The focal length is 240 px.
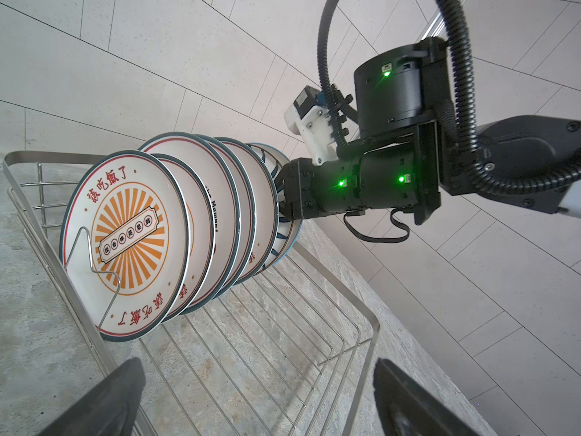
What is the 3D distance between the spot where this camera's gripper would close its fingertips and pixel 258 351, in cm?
28.7

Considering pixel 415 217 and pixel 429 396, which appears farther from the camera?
pixel 415 217

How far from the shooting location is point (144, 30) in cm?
39.4

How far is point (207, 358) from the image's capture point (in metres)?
0.293

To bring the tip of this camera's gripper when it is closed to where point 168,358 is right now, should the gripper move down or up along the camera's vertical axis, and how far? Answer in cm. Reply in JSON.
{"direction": "down", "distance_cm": 10.1}

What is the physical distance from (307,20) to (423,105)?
0.453 metres

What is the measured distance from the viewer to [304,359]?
1.259 ft

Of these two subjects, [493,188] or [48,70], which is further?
[48,70]

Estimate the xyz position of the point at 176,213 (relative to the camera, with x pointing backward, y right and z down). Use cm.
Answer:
(-22.7, -11.4, -0.3)

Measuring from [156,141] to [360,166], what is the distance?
0.235 meters

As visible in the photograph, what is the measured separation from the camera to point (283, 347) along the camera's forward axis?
1.239ft

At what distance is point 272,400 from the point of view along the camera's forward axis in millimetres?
298

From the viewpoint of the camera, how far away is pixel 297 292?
0.491m

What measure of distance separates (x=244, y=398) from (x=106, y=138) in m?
0.494

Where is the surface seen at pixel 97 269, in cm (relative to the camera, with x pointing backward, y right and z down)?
(-24.5, -21.8, 5.4)

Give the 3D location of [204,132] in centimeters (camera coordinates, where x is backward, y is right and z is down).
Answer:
(-55.4, -20.5, -18.5)

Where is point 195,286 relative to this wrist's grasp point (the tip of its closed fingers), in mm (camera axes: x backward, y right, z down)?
(-137, -81, 8)

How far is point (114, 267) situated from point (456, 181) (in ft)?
1.079

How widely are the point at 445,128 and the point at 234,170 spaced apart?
0.644ft

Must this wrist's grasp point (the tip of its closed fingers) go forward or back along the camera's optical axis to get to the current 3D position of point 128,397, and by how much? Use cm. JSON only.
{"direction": "back", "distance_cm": 2.1}

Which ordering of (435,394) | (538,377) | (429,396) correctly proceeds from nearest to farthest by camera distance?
(429,396) → (435,394) → (538,377)

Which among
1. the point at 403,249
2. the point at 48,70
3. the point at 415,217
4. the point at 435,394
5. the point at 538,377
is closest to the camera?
the point at 415,217

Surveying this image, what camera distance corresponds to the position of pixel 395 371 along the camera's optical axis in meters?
0.087

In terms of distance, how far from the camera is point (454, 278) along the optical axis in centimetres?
67.6

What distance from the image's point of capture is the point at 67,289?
0.540 ft

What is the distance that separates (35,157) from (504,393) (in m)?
0.942

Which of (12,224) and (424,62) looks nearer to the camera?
(424,62)
